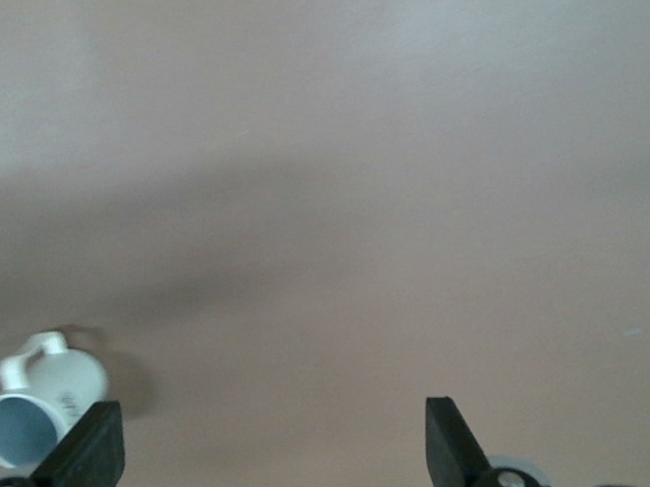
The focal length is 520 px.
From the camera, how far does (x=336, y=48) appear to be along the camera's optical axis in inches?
18.11

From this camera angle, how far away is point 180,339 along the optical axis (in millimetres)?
549

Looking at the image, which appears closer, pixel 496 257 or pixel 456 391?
pixel 496 257

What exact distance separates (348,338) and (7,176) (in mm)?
383

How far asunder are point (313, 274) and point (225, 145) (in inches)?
6.08

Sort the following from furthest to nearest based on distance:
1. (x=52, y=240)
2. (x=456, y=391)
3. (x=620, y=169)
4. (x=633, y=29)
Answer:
(x=456, y=391)
(x=52, y=240)
(x=620, y=169)
(x=633, y=29)

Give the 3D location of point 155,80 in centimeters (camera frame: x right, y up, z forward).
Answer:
(-16.0, 15.4, 47.2)

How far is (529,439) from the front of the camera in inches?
22.50

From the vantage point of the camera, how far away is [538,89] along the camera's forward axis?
0.466 m

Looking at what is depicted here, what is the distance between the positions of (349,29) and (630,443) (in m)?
0.522

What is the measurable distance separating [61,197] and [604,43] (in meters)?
0.532

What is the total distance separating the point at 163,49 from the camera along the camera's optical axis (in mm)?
464

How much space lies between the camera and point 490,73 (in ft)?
1.519

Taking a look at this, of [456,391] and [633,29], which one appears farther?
[456,391]

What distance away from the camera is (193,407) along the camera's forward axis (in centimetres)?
57.2

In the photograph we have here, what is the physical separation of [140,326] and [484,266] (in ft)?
1.183

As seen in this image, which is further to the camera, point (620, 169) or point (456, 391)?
point (456, 391)

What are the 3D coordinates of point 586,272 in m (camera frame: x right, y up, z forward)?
(0.258, -0.028, 0.515)

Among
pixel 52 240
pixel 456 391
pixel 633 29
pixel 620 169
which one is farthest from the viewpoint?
pixel 456 391

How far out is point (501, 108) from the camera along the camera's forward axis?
0.472m

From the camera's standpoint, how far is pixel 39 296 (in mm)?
538

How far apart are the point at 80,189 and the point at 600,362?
0.558 metres

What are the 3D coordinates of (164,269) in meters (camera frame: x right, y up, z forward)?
(-0.165, -0.026, 0.526)
